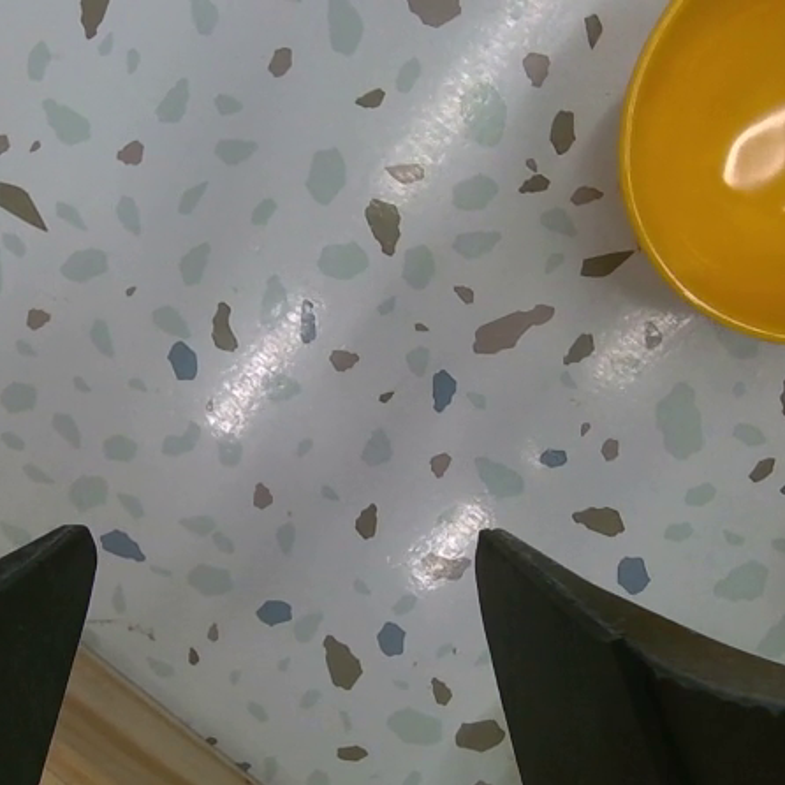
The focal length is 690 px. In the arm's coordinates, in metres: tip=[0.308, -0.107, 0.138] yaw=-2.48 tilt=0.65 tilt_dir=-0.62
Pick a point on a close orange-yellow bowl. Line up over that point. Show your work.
Close orange-yellow bowl: pixel (745, 145)
Where the gripper would land: (365, 418)
Offset right in the picture ~ 0.120 m
Offset up in the picture ~ 0.095 m
Picture right, in the arm's axes = (cos(yaw), sin(yaw)) = (cos(-2.48), sin(-2.48)) = (-0.789, -0.614)
Picture up, in the arm's axes = (-sin(yaw), cos(yaw)) = (0.614, -0.789)
Move = offset right * picture right + offset up * picture up = 0.120 * (-0.789, -0.614) + 0.095 * (0.614, -0.789) = (-0.036, -0.149) m
Goal = tip + move = (0.308, -0.107) + (-0.036, -0.149) = (0.272, -0.256) m
Length of the move = sqrt((-0.036)**2 + (-0.149)**2) = 0.153 m
Already lined up (within 0.02 m)? 0.153 >= 0.02, so no
